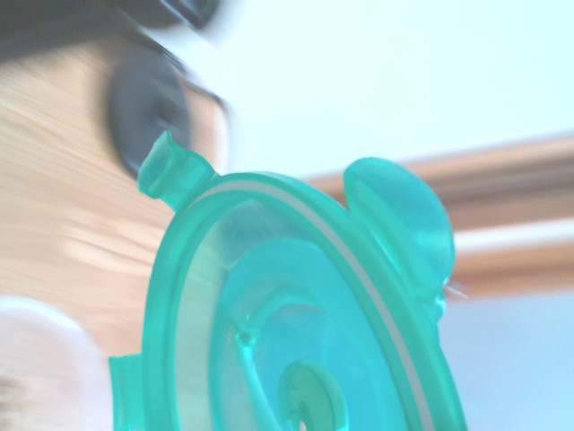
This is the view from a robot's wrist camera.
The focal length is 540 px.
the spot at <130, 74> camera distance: 57.2 cm
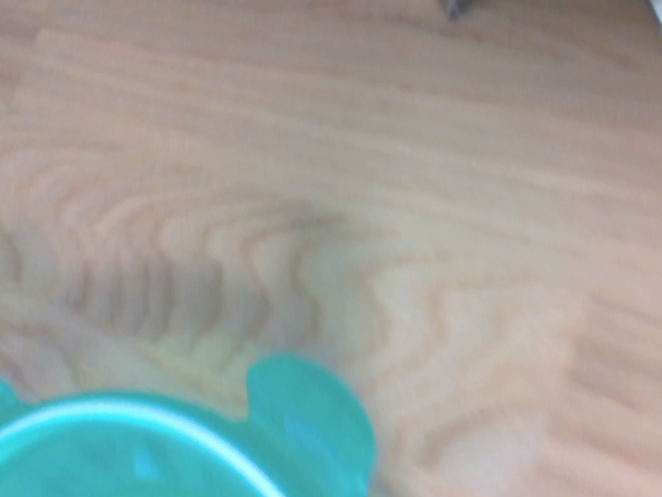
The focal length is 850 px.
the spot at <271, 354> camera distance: 22.5 cm
